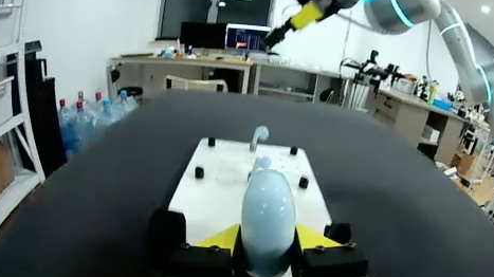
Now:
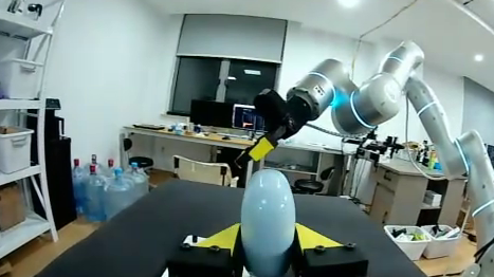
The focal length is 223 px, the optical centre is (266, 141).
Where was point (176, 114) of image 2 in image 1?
[165, 39]
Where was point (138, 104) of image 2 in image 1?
[124, 33]
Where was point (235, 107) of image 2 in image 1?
[228, 28]
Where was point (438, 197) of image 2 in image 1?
[436, 133]
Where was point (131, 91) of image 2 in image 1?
[117, 21]
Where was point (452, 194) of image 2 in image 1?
[449, 133]
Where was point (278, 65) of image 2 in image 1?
out of view
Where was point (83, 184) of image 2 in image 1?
[70, 124]
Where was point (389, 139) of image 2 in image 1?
[391, 66]
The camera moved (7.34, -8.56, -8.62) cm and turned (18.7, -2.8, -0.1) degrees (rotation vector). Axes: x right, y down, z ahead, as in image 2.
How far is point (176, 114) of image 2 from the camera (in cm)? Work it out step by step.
In image 1: (165, 39)
Lens distortion: too large to triangulate
Estimated depth ≈ 308.3 cm
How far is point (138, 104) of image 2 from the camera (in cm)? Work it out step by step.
In image 1: (124, 33)
Lens distortion: too large to triangulate
Estimated depth ≈ 263.0 cm
